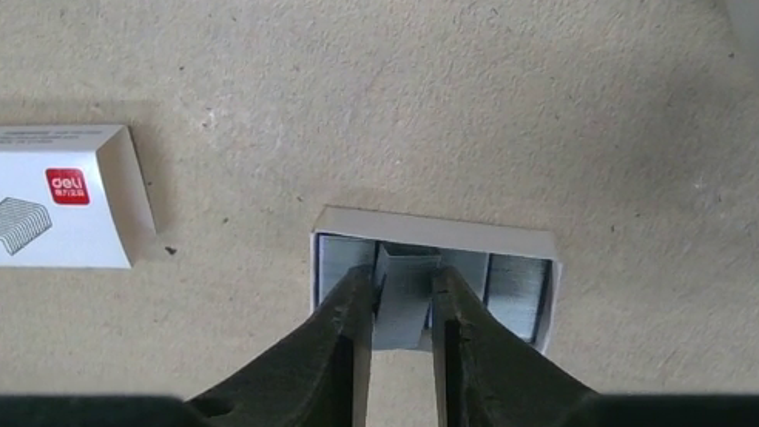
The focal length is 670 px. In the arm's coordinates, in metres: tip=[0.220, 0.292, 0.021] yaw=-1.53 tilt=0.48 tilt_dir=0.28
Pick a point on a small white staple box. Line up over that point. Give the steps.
Small white staple box: pixel (13, 196)
Going straight down, the gripper lands at: (402, 278)
Error right in the picture ≈ -0.085 m
Error up in the picture ≈ 0.018 m
Picture right, in the arm's axes = (cos(yaw), sin(yaw)) = (cos(-1.53), sin(-1.53)) = (0.041, -0.999)
Picture up, in the arm's axes = (-sin(yaw), cos(yaw)) = (0.999, 0.041)
Move = error right · picture right + error up · picture up = -0.085 · (0.041, -0.999) + 0.018 · (0.999, 0.041) = (0.014, 0.086) m
Target = tip + move = (0.220, 0.292) + (0.014, 0.086) = (0.234, 0.378) m
Length of the move = √(0.014² + 0.086²) = 0.087 m
Lined up to begin with (within 0.02 m)? 0.087 ≥ 0.02, so no
